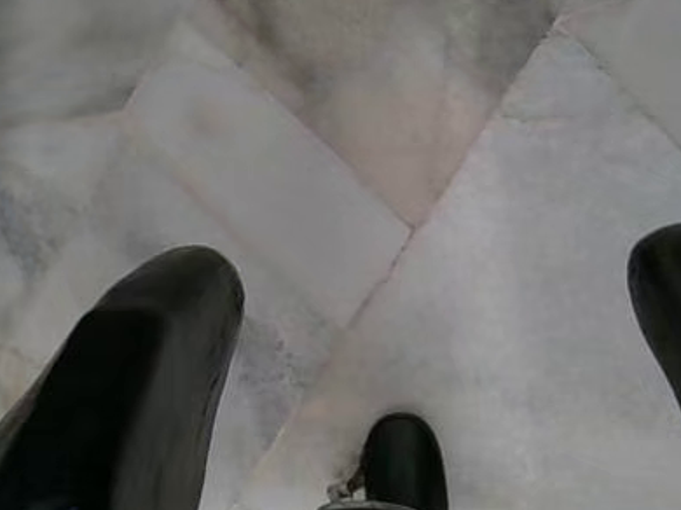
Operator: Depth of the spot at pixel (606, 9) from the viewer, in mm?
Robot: 643 mm
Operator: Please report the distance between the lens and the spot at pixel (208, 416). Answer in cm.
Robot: 10.0 cm
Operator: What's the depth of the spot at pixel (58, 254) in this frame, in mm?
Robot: 697 mm
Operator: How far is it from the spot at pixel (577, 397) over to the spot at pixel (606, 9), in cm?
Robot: 34.8 cm
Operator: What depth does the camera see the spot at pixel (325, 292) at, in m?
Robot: 0.656 m
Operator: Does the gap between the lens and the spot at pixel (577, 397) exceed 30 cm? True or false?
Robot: True
